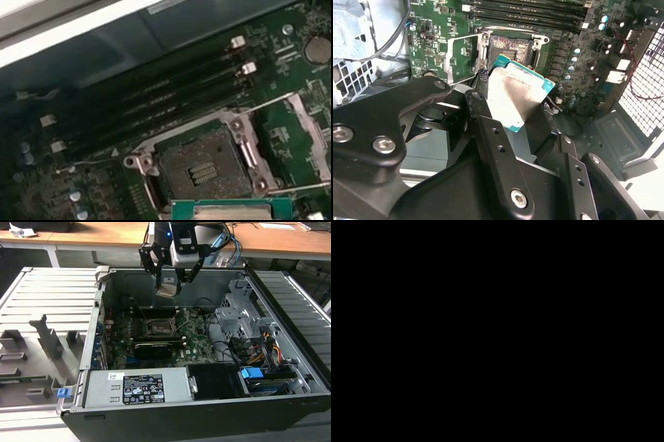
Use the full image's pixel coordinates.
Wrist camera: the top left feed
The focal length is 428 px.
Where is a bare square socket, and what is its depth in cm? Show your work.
Position in the image: (203, 172)
Endpoints: (169, 187), (239, 158)
Span in the image = √((239 − 169)² + (187 − 158)²) = 76 px
Real span ≈ 5.5 cm
Depth = focal length × real span ÷ span in the image = 428 × 5.5 ÷ 76 = 31.0 cm
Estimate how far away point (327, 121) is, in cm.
31.5
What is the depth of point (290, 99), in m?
0.315
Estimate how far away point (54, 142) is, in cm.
30.3
